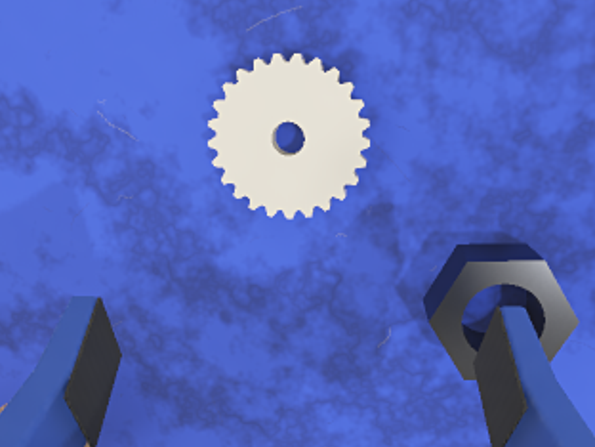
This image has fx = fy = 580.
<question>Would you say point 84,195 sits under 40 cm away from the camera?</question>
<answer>Yes.</answer>
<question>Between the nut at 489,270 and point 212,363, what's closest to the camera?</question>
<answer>The nut at 489,270.</answer>
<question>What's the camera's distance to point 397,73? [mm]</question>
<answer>179 mm.</answer>
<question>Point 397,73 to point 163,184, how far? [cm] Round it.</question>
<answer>8 cm.</answer>
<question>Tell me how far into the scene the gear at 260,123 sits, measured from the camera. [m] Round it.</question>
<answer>0.18 m.</answer>
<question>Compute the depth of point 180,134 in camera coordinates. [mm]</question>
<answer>191 mm.</answer>
